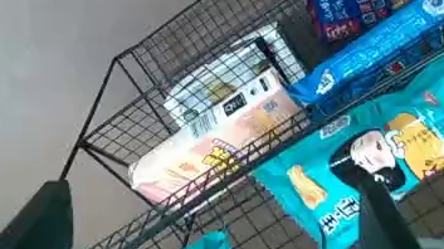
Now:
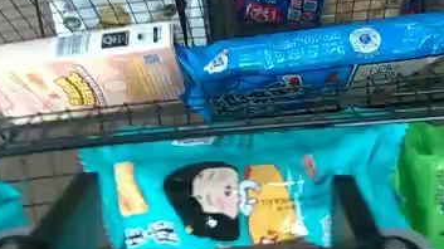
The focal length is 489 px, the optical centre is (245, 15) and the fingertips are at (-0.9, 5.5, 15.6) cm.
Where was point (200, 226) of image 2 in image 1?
[373, 186]
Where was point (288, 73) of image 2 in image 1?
[388, 62]
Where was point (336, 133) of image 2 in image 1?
[439, 67]
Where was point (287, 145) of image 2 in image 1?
[406, 95]
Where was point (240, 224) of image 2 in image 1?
[401, 168]
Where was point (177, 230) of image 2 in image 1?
[357, 200]
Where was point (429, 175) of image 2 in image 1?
out of view
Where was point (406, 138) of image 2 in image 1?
out of view
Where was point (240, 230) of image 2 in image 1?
[404, 173]
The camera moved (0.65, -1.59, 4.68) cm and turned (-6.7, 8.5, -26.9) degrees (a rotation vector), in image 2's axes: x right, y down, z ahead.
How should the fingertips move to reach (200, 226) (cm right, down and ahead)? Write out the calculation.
Match in image 1: (373, 186)
Lens distortion: small
With the camera's turn undone = (373, 186) rotated by (6.7, -8.5, 26.9) degrees = (224, 144)
Disparity in y = 144 - 226 = -82 px
Pixels from centre = 144 - 15 = 129 px
Depth = (focal length × move down - pixels from centre × move ahead) / disparity = (489 × (-1.59) - 129 × 4.68) / (-82) = (-777.51 - 603.72) / (-82) = -1381.23 / (-82) = 16.8 cm
Right of the camera = (x - centre x) × depth / focal length = (200 - 245) × 16.8 / 489 = -1.5 cm
Down from the camera = (y - centre y) × depth / focal length = (226 - 15) × 16.8 / 489 = 7.2 cm
From the fingertips = (right, down, depth) - fingertips = (-1.5, 7.2, 16.8) - (-0.9, 5.5, 15.6) = (-0.6, 1.7, 1.2) cm
Is that point where the fingertips would close? no
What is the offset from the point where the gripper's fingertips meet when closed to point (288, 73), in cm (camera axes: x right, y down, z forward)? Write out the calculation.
Match in image 1: (388, 62)
Lens distortion: small
With the camera's turn undone = (388, 62) rotated by (6.7, -8.5, 26.9) degrees = (291, 47)
Disparity in y = 47 - 73 = -26 px
Pixels from centre = 47 - 15 = 32 px
Depth = (focal length × move down - pixels from centre × move ahead) / disparity = (489 × (-1.59) - 32 × 4.68) / (-26) = (-777.51 - 149.76) / (-26) = -927.27 / (-26) = 35.7 cm
Right of the camera = (x - centre x) × depth / focal length = (288 - 245) × 35.7 / 489 = 3.1 cm
Down from the camera = (y - centre y) × depth / focal length = (73 - 15) × 35.7 / 489 = 4.2 cm
From the fingertips = (right, down, depth) - fingertips = (3.1, 4.2, 35.7) - (-0.9, 5.5, 15.6) = (4.0, -1.3, 20.1) cm
Is that point where the fingertips would close? no
